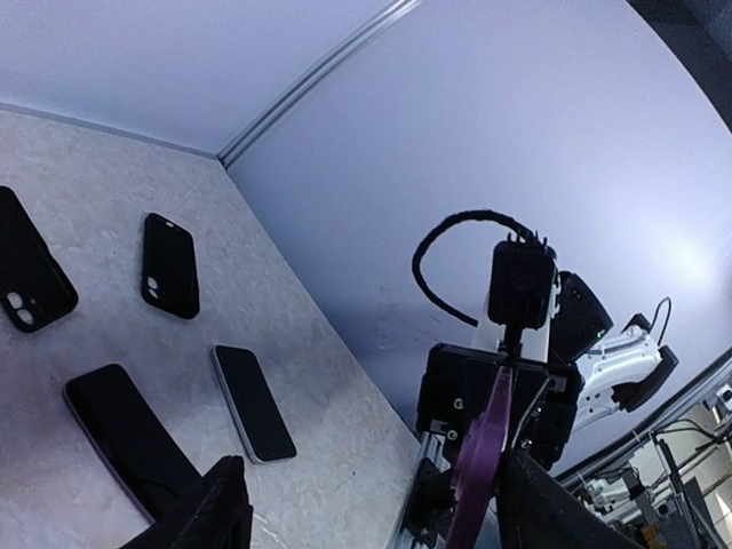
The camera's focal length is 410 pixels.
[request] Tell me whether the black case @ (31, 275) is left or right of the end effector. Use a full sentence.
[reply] To reach the black case @ (31, 275), the hand has to go left.
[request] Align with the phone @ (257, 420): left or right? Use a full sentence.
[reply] To center on the phone @ (257, 420), the arm must translate left.
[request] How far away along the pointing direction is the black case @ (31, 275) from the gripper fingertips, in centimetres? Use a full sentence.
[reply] To be level with the black case @ (31, 275), the gripper must still advance 18.1 centimetres.
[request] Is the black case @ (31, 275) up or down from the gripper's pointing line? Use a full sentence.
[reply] In gripper coordinates, the vertical direction toward the black case @ (31, 275) is down.
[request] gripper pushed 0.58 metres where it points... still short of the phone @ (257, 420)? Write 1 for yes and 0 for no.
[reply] 0
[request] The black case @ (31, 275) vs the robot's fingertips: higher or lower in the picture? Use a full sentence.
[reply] In the picture, the black case @ (31, 275) appears higher than the robot's fingertips.
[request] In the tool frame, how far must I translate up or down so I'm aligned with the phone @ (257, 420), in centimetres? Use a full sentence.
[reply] For the arm to point straight at the phone @ (257, 420), its up/down shift in gripper coordinates is 23.6 centimetres down.
